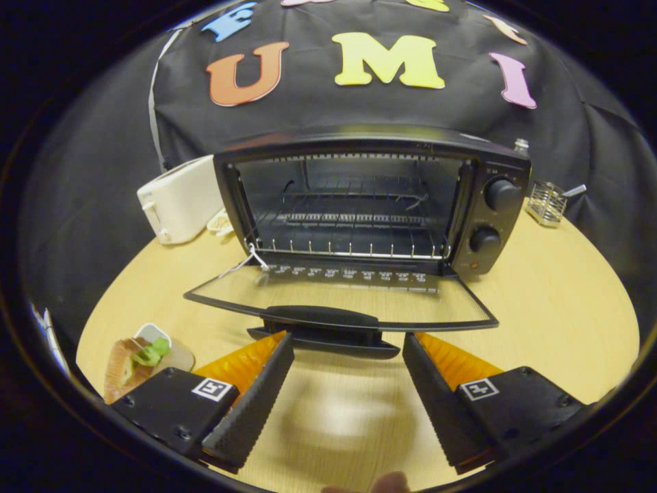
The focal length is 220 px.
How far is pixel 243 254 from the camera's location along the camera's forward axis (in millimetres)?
375

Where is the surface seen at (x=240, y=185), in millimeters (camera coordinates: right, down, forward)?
(-113, -87, 254)

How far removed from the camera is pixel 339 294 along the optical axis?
27.6 centimetres

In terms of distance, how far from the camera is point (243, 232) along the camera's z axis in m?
0.29

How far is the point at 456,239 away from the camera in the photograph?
222 millimetres

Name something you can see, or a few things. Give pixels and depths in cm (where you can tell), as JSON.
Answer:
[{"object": "door handle", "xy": [323, 332]}, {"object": "food", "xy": [143, 356]}, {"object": "oven", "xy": [372, 198]}, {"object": "small wire holder", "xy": [547, 202]}, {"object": "glass door", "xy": [345, 298]}, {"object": "white toaster", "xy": [181, 198], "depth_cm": 36.6}]

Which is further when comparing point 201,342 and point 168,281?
point 168,281

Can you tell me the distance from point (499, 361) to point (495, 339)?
0.114 ft

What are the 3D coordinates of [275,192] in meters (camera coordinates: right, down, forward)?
(-0.092, -0.104, 0.359)

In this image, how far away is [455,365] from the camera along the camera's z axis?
3.21 inches

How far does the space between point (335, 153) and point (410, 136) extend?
7.4 cm

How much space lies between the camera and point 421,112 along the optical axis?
51.3 centimetres

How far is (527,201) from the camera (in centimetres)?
39.4

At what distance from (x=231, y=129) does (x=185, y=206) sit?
41.4 cm

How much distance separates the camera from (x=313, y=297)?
0.28 metres

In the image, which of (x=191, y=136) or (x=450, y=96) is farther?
(x=191, y=136)

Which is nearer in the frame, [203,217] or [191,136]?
[203,217]

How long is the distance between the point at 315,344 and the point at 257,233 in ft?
0.71
